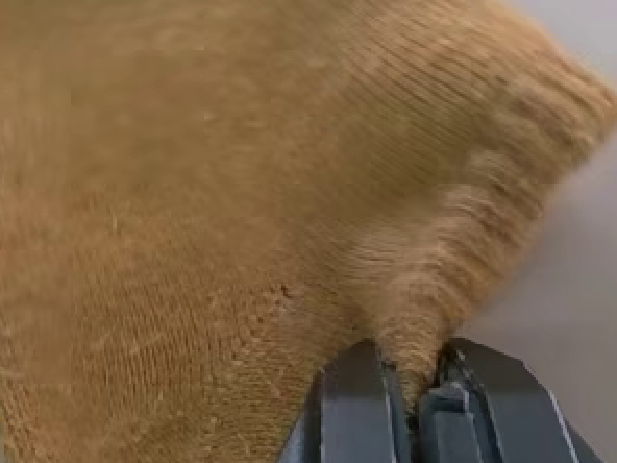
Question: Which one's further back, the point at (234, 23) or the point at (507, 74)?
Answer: point at (234, 23)

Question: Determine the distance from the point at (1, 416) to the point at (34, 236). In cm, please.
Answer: 2.6

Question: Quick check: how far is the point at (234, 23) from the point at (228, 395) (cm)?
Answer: 5.3

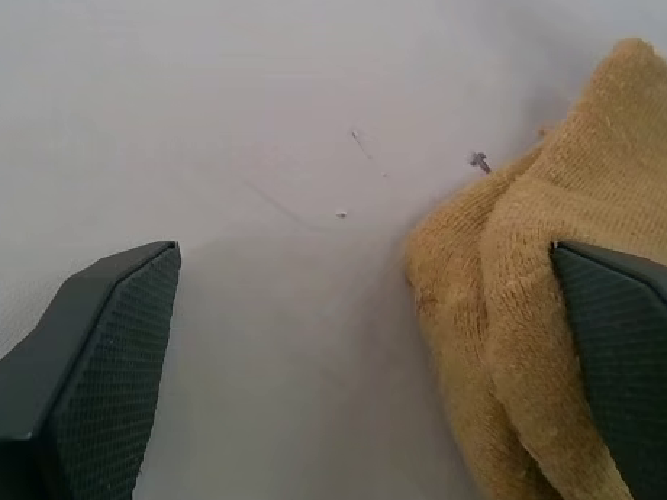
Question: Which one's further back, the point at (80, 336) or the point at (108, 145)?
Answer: point at (108, 145)

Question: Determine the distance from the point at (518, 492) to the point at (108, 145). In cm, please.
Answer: 9.9

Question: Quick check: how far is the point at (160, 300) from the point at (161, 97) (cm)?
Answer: 5.7

